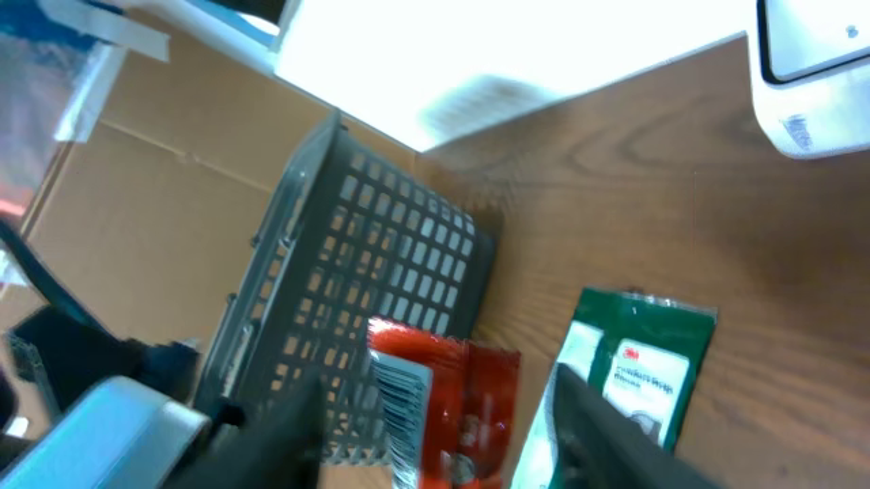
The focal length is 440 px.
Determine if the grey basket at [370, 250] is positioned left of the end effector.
Yes.
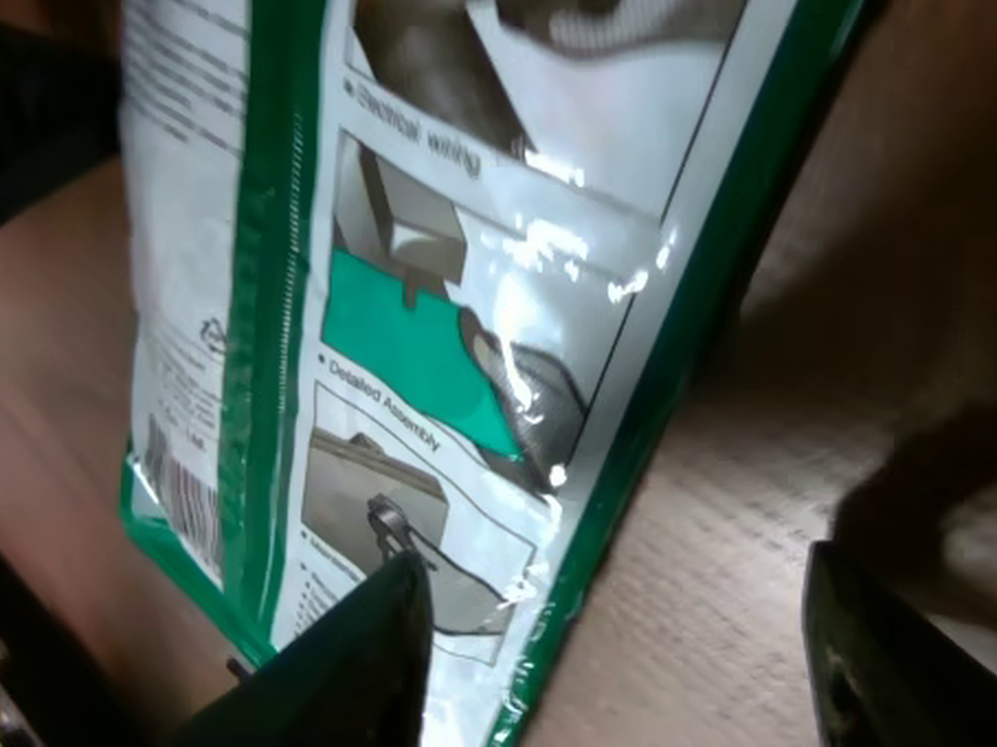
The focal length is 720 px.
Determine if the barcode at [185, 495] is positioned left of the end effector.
Yes.
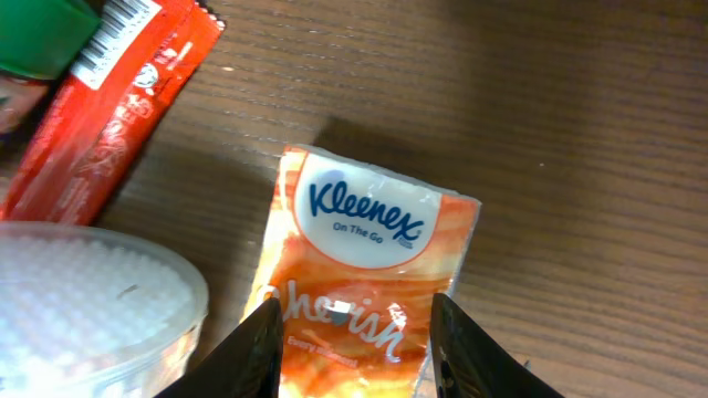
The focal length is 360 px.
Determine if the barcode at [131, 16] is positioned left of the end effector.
Yes.
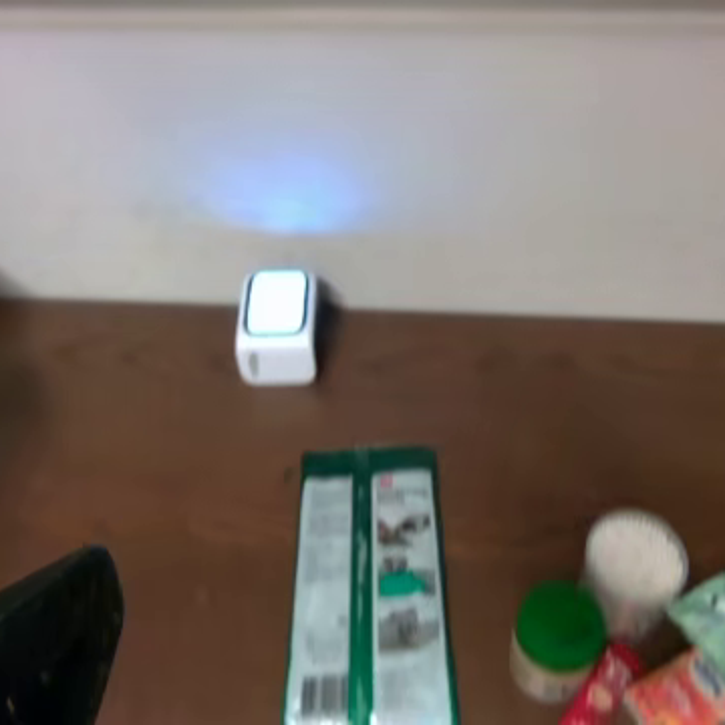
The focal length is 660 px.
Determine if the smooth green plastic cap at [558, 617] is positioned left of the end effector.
No.
